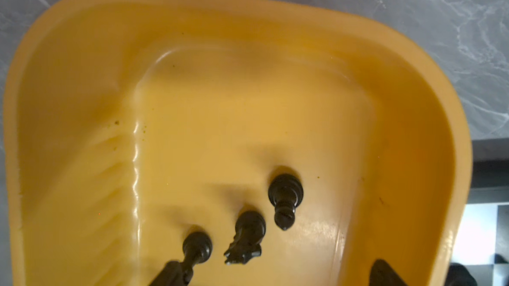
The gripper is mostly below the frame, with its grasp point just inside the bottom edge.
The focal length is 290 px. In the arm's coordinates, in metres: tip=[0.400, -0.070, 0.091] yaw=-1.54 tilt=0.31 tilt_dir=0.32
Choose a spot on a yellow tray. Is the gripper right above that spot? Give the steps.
Yellow tray: at (75, 47)
Spot straight below the gripper: (284, 204)
Offset right in the image ≈ -0.078 m
Offset up in the image ≈ 0.070 m
Image right, in the arm's axes = (cos(yaw), sin(yaw)) = (cos(-1.54), sin(-1.54)) = (0.031, -1.000)
Image up, in the arm's axes = (-sin(yaw), cos(yaw)) = (1.000, 0.031)
Move = offset right × image right + offset up × image up = -0.078 × (0.031, -1.000) + 0.070 × (1.000, 0.031) = (0.068, 0.080) m
New position = tip + move = (0.400, -0.070) + (0.068, 0.080) = (0.468, 0.010) m
Distance to move = √(0.068² + 0.080²) = 0.105 m
Lined up (within 0.02 m)? 0.105 ≥ 0.02, so no
